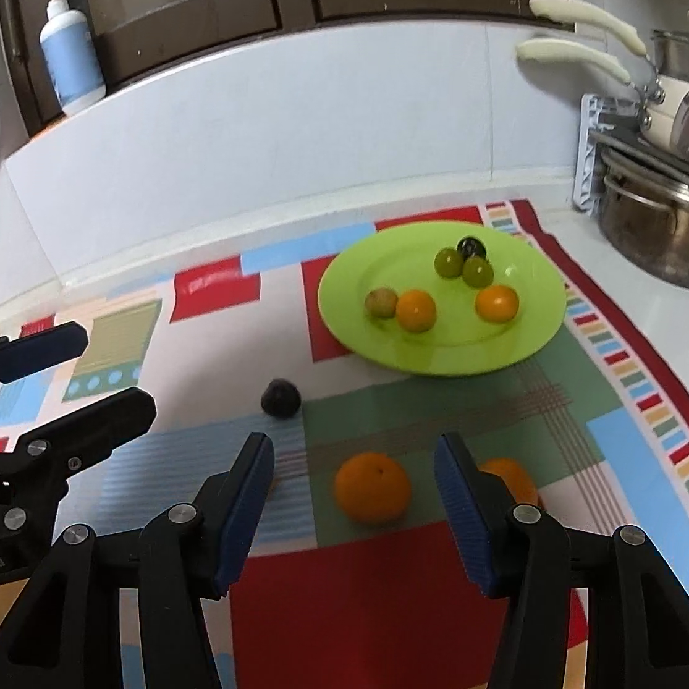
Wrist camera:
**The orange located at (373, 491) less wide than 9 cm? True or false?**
True.

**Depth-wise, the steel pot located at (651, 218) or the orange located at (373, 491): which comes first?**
Pretty sure it's the orange.

